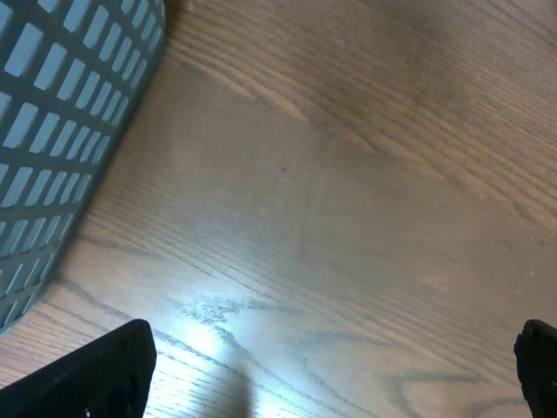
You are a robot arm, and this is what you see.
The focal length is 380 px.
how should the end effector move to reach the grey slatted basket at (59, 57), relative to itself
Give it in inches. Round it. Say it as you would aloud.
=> six inches left / two inches up / six inches forward
